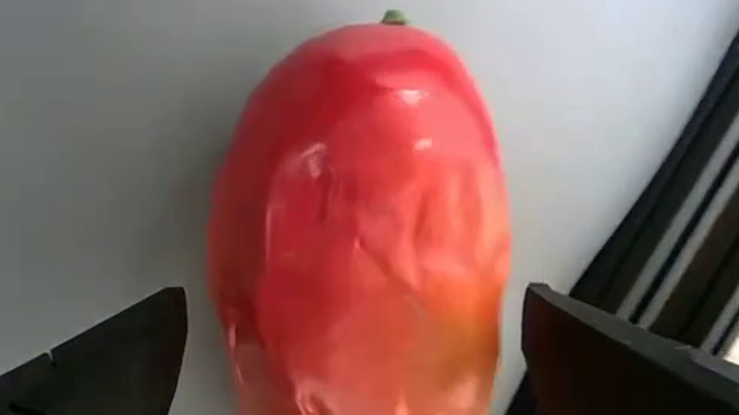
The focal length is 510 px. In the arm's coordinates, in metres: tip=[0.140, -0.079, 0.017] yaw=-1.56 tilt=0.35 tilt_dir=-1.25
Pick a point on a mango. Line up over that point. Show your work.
Mango: pixel (357, 247)
Spot straight below the gripper: (363, 315)
Offset right in the picture: about -0.010 m
Offset up in the picture: about 0.021 m
Picture right, in the arm's axes = (cos(yaw), sin(yaw)) = (cos(-1.56), sin(-1.56)) = (0.011, -1.000)
Picture up, in the arm's axes = (-sin(yaw), cos(yaw)) = (1.000, 0.011)
Move = offset right * picture right + offset up * picture up = -0.010 * (0.011, -1.000) + 0.021 * (1.000, 0.011) = (0.021, 0.010) m
New position = tip + move = (0.140, -0.079) + (0.021, 0.010) = (0.161, -0.069) m
Length of the move = sqrt(0.021^2 + 0.010^2) = 0.023 m
Already lined up (within 0.02 m)? 0.023 >= 0.02, so no
